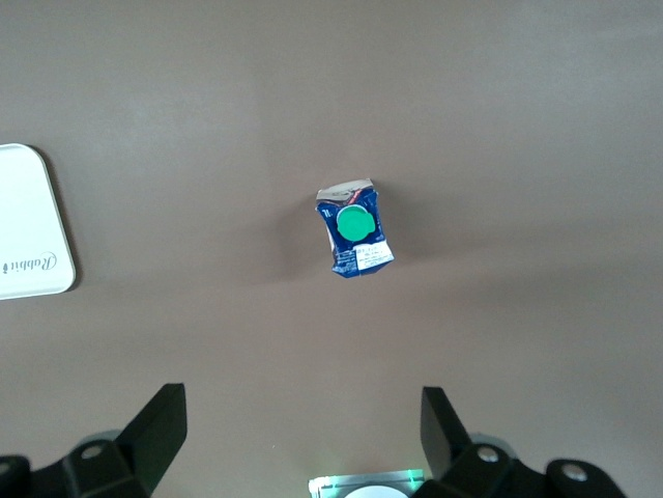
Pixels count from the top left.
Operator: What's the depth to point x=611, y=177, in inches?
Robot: 21.7 inches
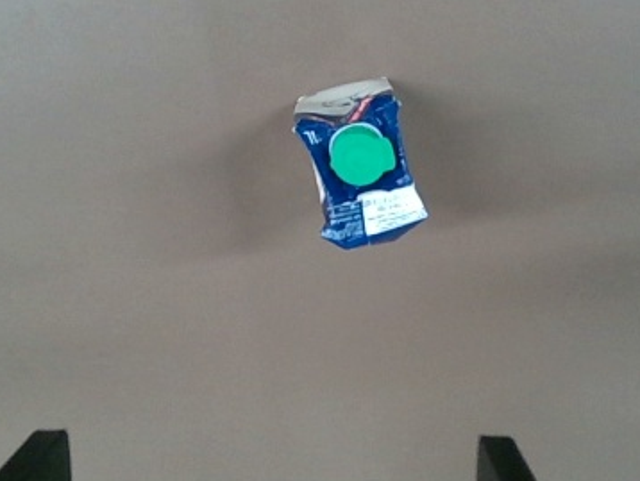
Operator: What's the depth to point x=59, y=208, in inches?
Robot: 23.4 inches
